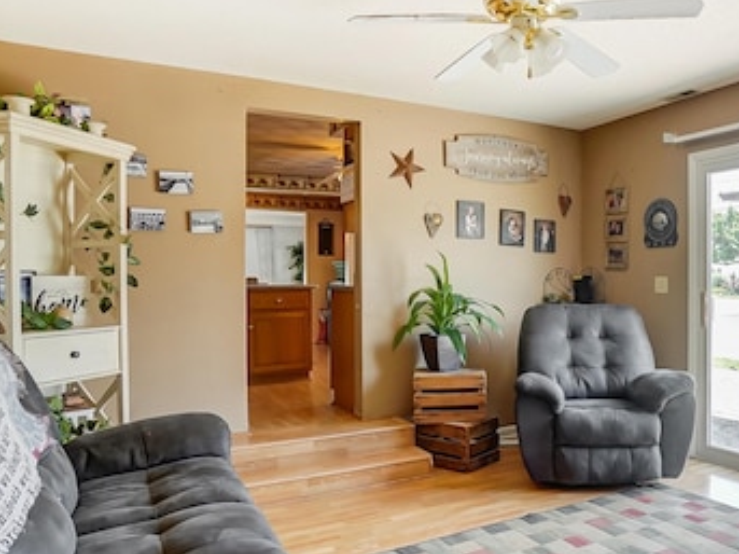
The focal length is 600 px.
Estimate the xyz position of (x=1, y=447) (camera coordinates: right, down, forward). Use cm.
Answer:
(-82, 39, 160)

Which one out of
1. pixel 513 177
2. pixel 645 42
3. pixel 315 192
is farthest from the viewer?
pixel 315 192

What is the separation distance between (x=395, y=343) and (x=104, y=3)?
8.21 ft

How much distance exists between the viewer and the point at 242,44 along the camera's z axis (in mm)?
3362

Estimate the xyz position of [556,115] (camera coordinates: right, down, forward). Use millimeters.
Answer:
(1440, -1238, 4368)

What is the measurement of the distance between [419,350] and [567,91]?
206 centimetres

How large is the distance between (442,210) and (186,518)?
2938 mm

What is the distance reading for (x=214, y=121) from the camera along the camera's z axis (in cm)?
390

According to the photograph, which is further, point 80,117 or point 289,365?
point 289,365

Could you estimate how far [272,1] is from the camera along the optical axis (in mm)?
2779

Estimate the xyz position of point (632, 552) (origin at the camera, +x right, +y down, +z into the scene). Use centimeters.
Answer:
(114, 119, 241)

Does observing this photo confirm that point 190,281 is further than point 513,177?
No

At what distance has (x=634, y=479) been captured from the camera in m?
3.12

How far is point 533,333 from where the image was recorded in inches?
148

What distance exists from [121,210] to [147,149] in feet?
2.08

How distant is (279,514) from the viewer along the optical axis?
325 centimetres

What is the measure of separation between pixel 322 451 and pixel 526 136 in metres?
2.77

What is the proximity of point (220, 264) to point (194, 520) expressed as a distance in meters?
2.21

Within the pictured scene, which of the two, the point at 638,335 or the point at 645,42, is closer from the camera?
the point at 645,42

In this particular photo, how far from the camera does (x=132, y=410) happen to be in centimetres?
377

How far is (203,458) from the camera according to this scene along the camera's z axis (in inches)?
97.6

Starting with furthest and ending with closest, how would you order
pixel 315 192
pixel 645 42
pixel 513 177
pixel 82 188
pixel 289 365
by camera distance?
pixel 315 192, pixel 289 365, pixel 513 177, pixel 82 188, pixel 645 42

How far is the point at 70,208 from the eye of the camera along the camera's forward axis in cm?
356
